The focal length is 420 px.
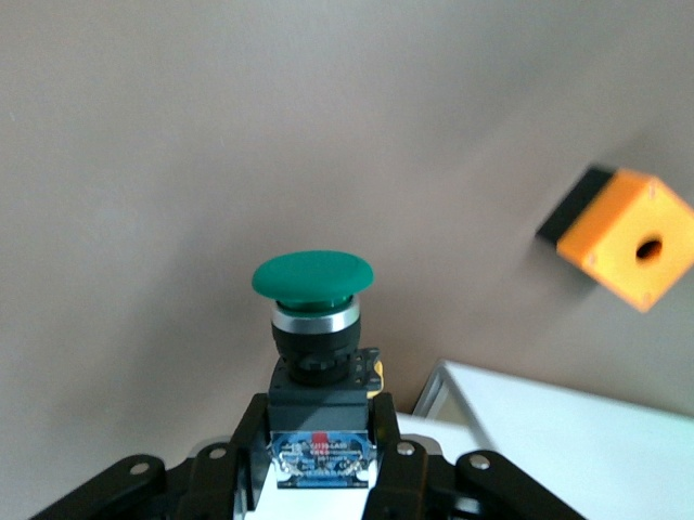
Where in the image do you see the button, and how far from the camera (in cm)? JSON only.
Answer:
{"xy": [315, 325], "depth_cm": 12.9}

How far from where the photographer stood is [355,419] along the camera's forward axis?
137 millimetres

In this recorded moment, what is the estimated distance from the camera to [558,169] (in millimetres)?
334

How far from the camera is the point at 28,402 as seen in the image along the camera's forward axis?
13.78 inches

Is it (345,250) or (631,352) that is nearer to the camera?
(345,250)

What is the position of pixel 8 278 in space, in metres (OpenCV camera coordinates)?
(-0.252, 0.013, 0.307)

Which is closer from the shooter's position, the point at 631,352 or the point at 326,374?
the point at 326,374

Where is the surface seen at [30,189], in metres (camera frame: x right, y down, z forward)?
(-0.219, -0.050, 0.286)

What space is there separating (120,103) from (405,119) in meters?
0.19

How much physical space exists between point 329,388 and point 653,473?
32.4 centimetres

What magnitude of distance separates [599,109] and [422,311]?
0.693 ft

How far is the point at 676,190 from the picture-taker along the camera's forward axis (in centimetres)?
35.7

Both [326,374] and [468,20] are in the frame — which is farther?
[468,20]

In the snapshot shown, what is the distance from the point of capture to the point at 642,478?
308 mm

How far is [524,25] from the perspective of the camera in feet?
0.94

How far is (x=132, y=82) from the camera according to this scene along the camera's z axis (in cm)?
26.9

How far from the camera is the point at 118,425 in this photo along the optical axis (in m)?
0.37

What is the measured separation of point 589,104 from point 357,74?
180mm
